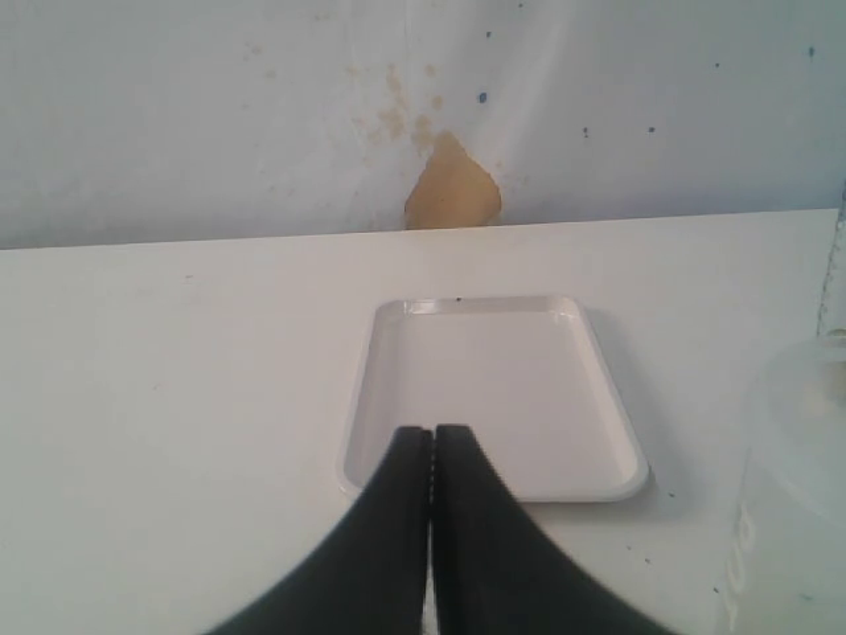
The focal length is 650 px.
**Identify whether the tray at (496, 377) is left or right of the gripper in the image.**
right

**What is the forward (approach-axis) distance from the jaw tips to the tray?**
31.5cm

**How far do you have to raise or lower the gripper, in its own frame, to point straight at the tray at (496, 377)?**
down 15.3cm

